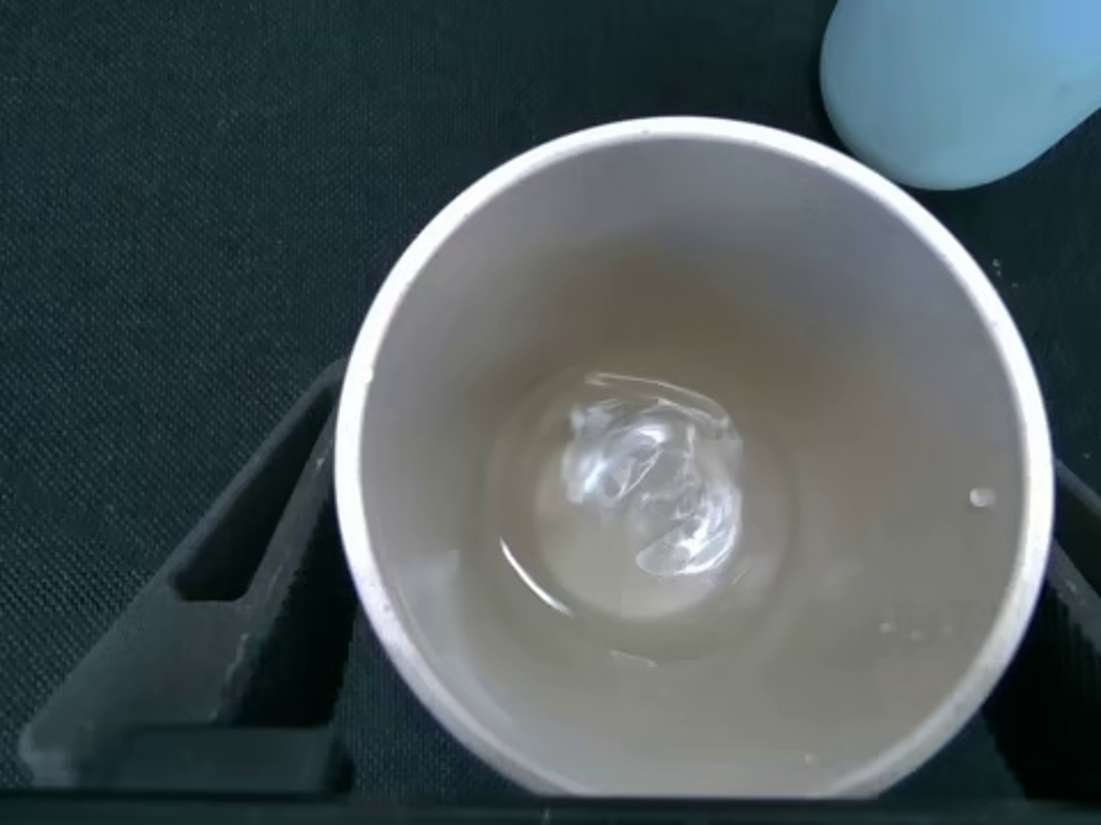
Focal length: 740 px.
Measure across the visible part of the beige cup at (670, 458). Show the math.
Physical size ≈ 7.6 cm
Opposite edges: (336, 458), (1051, 458)
Apparent size = 1051 − 336 = 715 px
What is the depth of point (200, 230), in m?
0.190
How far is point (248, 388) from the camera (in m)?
0.180
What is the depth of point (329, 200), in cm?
19.3
